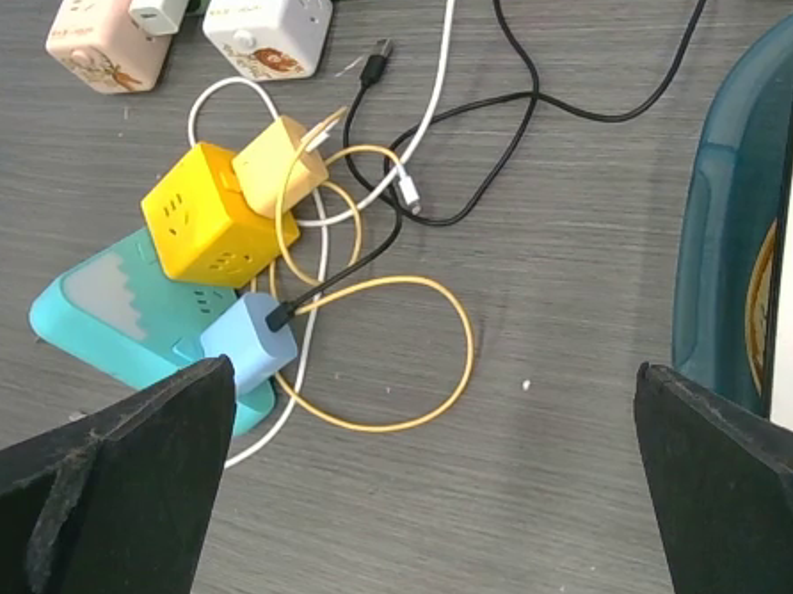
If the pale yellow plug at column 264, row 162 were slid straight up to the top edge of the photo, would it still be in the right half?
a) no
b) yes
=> a
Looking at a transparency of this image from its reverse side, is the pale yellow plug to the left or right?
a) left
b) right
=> b
